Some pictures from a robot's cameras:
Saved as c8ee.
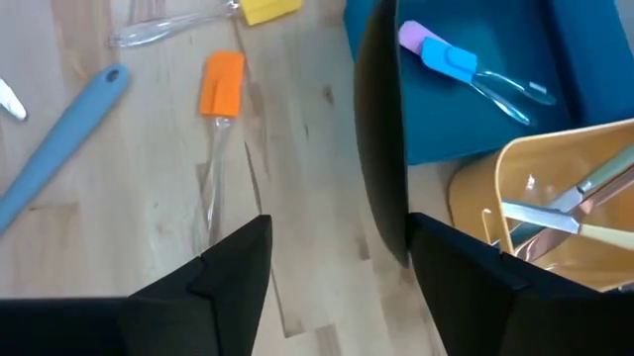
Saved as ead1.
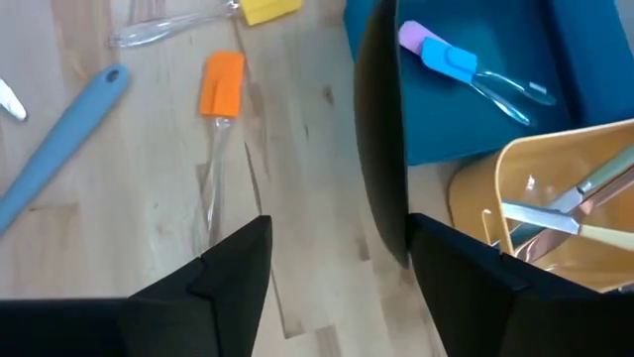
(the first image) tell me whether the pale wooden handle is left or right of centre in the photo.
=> Right.
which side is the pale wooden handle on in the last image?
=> Right.
